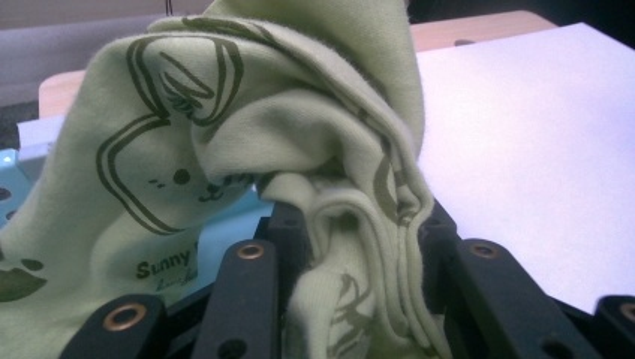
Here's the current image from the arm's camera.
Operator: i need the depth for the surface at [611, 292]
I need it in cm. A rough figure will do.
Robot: From where the picture was taken, the surface at [611, 292] is about 23 centimetres away.
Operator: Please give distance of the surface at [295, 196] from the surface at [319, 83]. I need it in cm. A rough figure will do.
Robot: The surface at [295, 196] and the surface at [319, 83] are 3 centimetres apart.
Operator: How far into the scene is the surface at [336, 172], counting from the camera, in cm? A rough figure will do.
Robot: Relative to the camera, the surface at [336, 172] sits at a depth of 9 centimetres.
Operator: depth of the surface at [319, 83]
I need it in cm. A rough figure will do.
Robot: The depth of the surface at [319, 83] is 8 centimetres.
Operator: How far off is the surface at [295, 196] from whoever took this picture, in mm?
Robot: Along the camera's viewing axis, the surface at [295, 196] is 88 millimetres out.
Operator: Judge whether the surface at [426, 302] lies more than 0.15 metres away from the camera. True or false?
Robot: false
